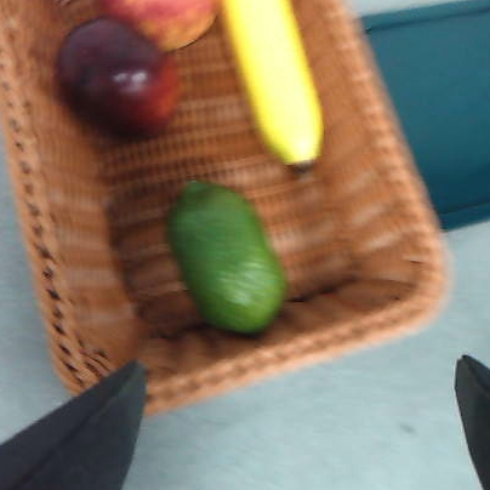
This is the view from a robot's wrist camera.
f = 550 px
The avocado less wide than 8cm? yep
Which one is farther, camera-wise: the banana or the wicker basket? the banana
